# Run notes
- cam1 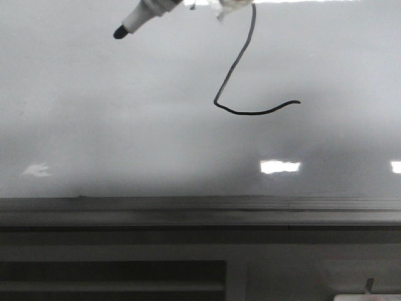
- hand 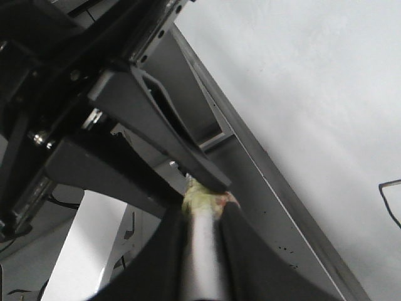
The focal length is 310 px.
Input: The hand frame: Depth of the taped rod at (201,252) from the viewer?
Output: 86 mm.
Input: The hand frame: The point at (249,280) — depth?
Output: 67 mm.
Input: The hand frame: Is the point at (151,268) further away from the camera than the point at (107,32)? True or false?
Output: False.
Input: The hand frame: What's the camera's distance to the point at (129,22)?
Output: 140 mm.
